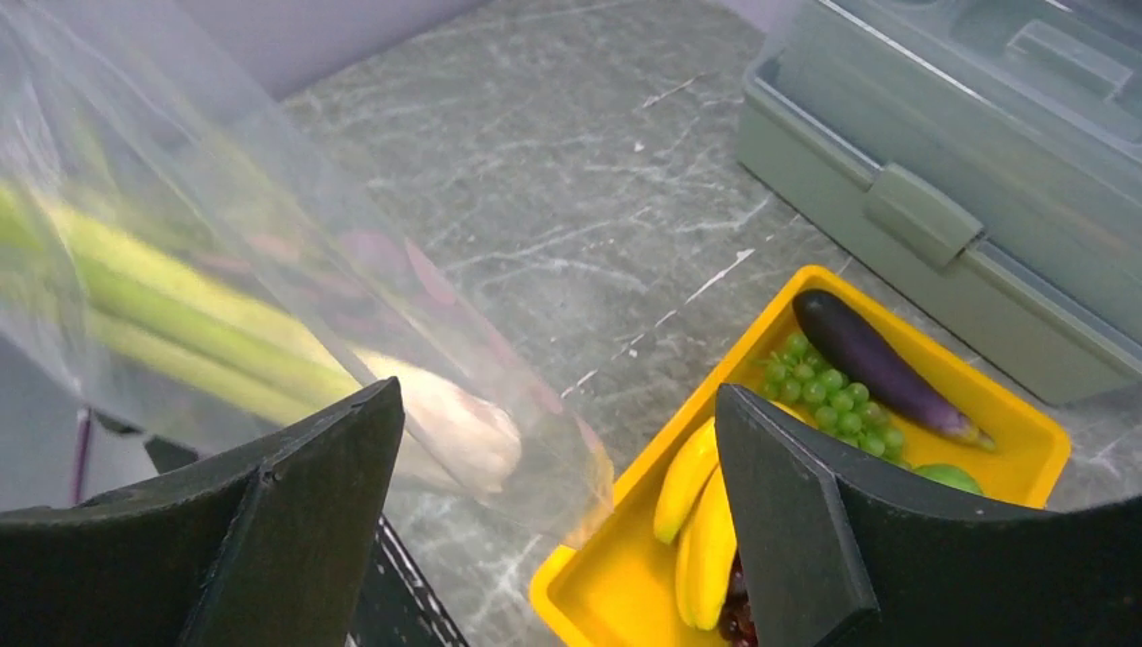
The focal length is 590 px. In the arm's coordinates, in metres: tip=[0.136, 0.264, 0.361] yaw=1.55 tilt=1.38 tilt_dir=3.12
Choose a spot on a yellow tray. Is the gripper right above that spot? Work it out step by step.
Yellow tray: pixel (605, 582)
Spot straight below the gripper: (574, 554)
Error right in the picture ≈ 0.023 m
Error up in the picture ≈ -0.013 m
Picture right, in the arm's axes = (cos(yaw), sin(yaw)) = (cos(1.55), sin(1.55)) = (0.021, 1.000)
Picture up, in the arm's axes = (-sin(yaw), cos(yaw)) = (-1.000, 0.021)
Move = error right × picture right + error up × picture up = 0.023 × (0.021, 1.000) + (-0.013) × (-1.000, 0.021) = (0.013, 0.023) m
New position = tip + move = (0.136, 0.264) + (0.013, 0.023) = (0.149, 0.287) m
Length of the move = √(0.013² + 0.023²) = 0.026 m
Lined up (within 0.02 m)? 0.026 ≥ 0.02, so no
